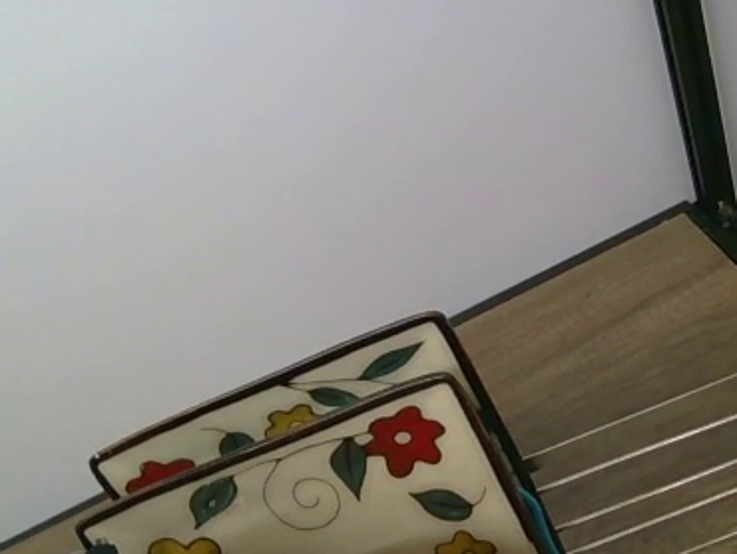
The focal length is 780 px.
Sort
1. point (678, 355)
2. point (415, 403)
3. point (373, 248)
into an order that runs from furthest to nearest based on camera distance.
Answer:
point (373, 248) > point (678, 355) > point (415, 403)

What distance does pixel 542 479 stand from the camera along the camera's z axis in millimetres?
563

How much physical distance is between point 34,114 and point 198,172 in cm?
12.5

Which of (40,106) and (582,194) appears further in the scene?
(582,194)

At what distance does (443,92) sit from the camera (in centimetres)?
67.1

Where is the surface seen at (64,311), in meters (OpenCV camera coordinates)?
(-0.267, 0.032, 0.724)

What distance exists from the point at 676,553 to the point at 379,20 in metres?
0.46

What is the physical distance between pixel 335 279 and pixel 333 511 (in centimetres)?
37.1

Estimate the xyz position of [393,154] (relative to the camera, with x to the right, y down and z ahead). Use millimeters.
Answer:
(23, -106, 693)

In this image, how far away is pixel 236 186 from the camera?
0.69 metres

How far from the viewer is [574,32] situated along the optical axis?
660 millimetres

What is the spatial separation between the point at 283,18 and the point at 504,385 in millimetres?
344

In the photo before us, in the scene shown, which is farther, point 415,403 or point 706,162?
point 706,162

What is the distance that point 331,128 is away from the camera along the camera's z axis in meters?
0.67

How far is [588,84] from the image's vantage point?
0.68 metres

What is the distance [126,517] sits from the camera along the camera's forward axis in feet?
1.30

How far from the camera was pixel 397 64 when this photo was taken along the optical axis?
2.148 ft

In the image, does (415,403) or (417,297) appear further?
(417,297)

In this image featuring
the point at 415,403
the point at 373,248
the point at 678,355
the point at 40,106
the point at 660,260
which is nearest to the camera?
the point at 415,403

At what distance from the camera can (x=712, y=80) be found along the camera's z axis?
2.196 ft

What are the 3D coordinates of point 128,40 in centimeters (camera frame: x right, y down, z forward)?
(-17.7, -17.5, 61.9)

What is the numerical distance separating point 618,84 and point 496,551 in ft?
1.51

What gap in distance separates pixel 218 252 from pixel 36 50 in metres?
0.21
